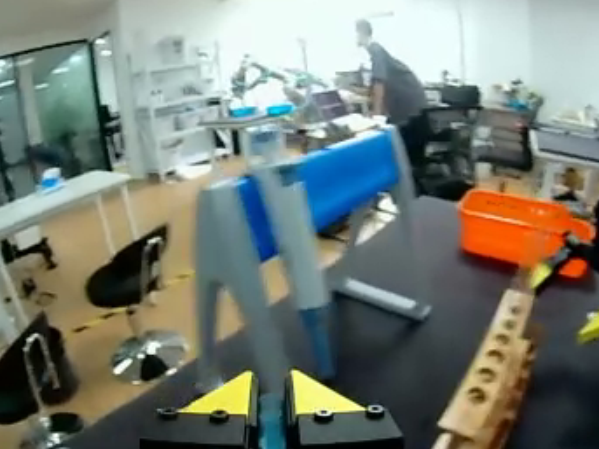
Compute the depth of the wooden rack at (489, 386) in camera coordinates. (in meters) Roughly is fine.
About 0.29 m from the camera.

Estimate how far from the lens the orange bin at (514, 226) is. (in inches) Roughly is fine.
Roughly 24 in.

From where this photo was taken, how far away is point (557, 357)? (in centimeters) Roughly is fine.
Roughly 40 cm from the viewpoint.

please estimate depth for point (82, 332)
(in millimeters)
1717 mm.

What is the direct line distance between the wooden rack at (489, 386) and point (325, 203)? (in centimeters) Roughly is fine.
approx 24 cm

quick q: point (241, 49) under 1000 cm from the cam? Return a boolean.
true

